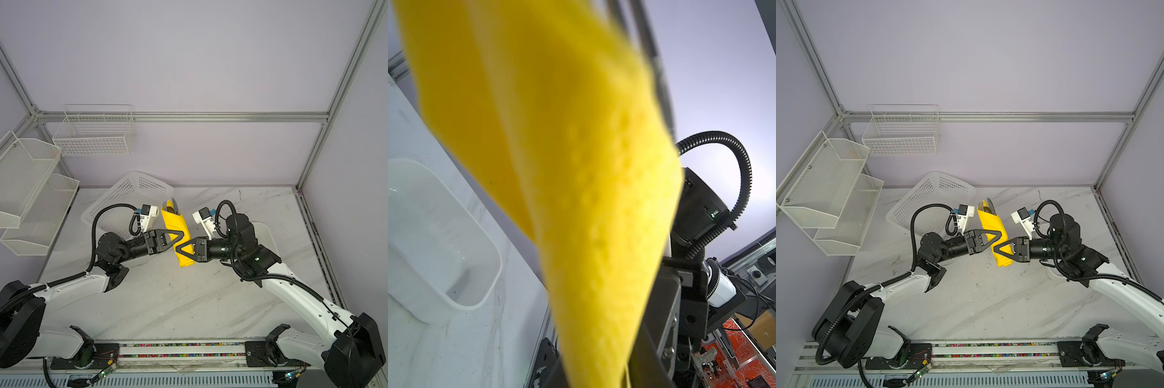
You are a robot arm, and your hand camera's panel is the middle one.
* **gripper approach distance the white plastic tray at (406, 235) (centimeters):** 23.5
* **the white plastic tray at (406, 235) lateral offset from the gripper axis (centimeters; use signs: + is right):** -33.4
